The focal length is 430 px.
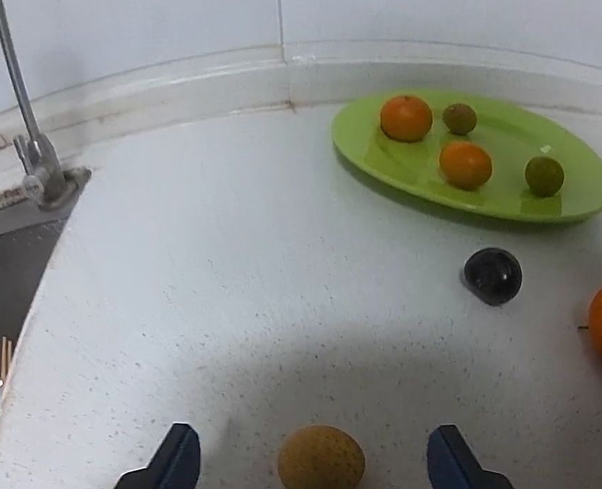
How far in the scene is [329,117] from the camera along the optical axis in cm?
38.3

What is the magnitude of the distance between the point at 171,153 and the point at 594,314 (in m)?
0.321

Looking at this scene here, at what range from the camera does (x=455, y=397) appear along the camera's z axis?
153mm

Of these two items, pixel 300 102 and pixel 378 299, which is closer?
pixel 378 299

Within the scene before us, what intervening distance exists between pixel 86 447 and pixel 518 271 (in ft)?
0.672

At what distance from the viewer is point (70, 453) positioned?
14.0cm

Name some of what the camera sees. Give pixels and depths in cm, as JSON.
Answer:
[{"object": "speckled yellow-brown fruit", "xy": [322, 462], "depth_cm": 11.6}]

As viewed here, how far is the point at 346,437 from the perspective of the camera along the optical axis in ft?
0.408

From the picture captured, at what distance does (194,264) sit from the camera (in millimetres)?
226

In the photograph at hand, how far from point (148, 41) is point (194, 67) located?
5.3 centimetres

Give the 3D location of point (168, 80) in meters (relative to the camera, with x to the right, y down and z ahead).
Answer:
(-0.126, -0.162, 0.380)

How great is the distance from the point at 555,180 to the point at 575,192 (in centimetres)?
2.2

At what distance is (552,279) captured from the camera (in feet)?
0.671

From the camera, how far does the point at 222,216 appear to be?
260 millimetres

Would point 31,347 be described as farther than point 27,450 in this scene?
Yes

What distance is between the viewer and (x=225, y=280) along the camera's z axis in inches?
8.42

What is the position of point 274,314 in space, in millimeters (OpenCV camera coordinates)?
(-12, 32, 194)
